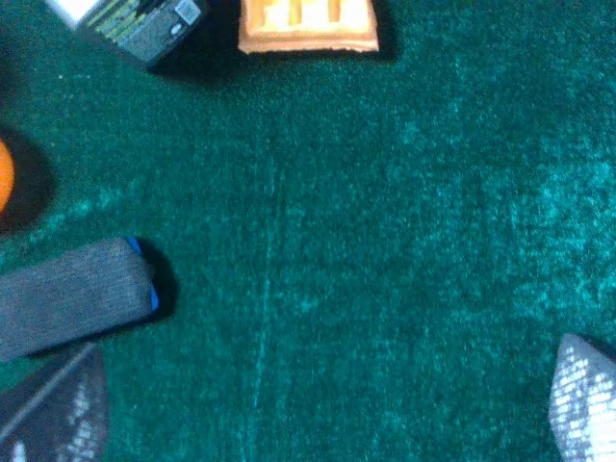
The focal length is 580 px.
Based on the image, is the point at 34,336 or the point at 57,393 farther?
the point at 34,336

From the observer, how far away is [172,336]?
399mm

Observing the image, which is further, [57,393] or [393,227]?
[393,227]

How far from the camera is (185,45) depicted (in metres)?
0.386

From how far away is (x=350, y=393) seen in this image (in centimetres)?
39.1

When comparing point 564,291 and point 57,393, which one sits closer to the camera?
point 57,393

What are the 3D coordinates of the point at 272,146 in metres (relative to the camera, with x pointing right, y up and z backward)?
(-0.022, 0.058, -0.386)

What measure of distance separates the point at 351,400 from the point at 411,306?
7.5cm

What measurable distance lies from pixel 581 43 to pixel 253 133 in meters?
0.216

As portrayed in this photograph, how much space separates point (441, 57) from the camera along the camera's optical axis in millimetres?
375

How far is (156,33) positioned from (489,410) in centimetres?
31.8

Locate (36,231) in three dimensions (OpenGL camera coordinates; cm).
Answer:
(-18.5, 0.2, -40.1)

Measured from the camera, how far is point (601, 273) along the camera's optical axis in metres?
0.376

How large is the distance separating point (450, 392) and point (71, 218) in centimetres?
28.1

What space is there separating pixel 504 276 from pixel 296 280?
5.36 inches

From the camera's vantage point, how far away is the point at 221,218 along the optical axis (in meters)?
0.390

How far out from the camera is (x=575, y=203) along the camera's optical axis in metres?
0.375

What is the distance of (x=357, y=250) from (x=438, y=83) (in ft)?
0.394

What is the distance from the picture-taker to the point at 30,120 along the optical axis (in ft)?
1.302

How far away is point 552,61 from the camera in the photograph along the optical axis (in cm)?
37.0

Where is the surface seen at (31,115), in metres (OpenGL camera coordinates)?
(-0.186, 0.081, -0.397)
